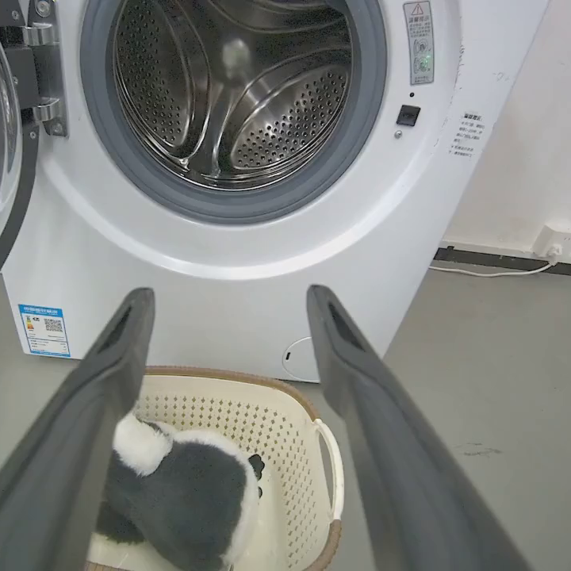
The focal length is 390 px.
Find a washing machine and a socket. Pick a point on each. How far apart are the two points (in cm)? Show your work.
Washing machine: at (347, 88), depth ≈ 46.6 cm
Socket: at (558, 235), depth ≈ 106.5 cm
Difference in the image plane ≈ 78.1 cm
Depth difference = 106.5 - 46.6 = 59.9 cm
Total distance = sqrt(difference in the image plane^2 + depth difference^2) = sqrt(78.1^2 + 59.9^2) = 98.4 cm
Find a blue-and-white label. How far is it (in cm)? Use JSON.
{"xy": [44, 326], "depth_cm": 61.5}
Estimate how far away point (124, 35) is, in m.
0.456
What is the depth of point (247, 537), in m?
0.421
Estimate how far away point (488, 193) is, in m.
1.035
